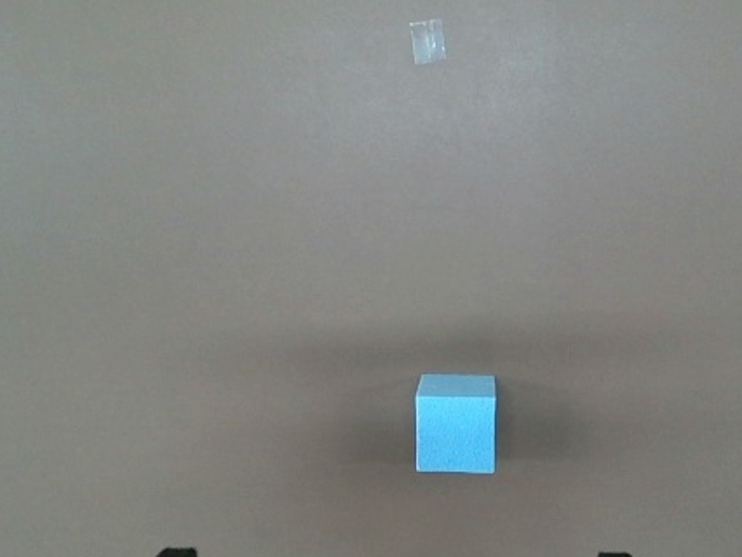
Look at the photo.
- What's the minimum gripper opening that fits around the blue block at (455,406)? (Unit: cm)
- The breadth of the blue block at (455,406) is about 5.9 centimeters.
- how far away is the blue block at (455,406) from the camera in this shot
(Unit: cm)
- From the viewpoint of this photo, the blue block at (455,406) is 50.6 centimeters away.
